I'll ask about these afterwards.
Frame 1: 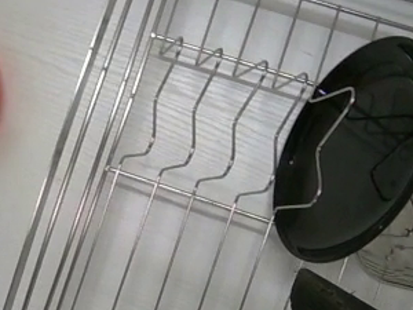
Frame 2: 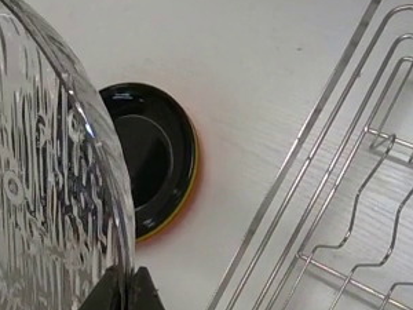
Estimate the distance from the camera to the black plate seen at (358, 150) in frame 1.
about 13.6 in

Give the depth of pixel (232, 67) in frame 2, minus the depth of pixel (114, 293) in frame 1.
3.6 in

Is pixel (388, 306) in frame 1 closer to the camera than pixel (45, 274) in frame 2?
nope

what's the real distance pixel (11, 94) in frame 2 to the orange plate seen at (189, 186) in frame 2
about 11.4 in

